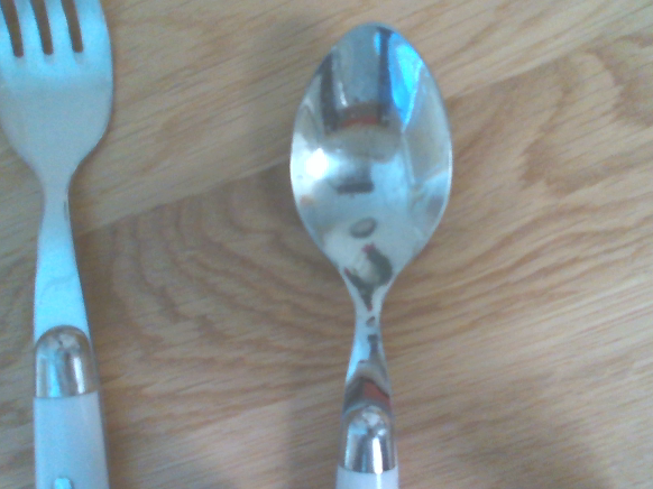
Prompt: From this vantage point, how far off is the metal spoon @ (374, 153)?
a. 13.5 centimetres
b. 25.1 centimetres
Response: a.

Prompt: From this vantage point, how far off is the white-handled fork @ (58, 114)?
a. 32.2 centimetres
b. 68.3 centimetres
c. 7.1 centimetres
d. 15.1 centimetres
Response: d.

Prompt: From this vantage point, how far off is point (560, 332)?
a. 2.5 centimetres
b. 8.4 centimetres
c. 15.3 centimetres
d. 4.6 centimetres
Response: c.

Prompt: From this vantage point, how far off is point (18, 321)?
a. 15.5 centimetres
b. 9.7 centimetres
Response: a.

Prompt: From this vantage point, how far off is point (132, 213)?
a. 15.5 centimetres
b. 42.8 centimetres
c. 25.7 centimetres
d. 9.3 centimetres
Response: a.

